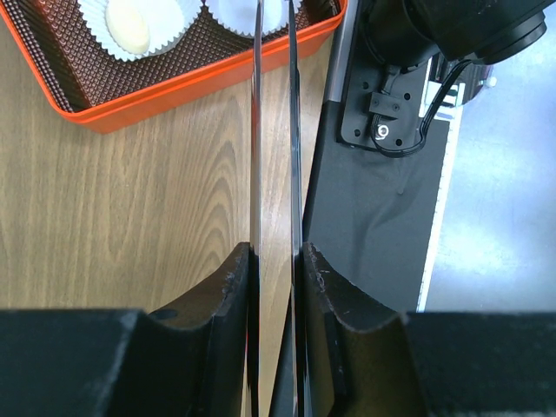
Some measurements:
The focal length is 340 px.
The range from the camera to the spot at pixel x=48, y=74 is 20 centimeters.
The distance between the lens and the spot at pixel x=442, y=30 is 19 centimeters.
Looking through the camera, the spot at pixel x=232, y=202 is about 28 centimeters away.
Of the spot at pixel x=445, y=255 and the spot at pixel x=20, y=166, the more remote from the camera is the spot at pixel x=445, y=255.
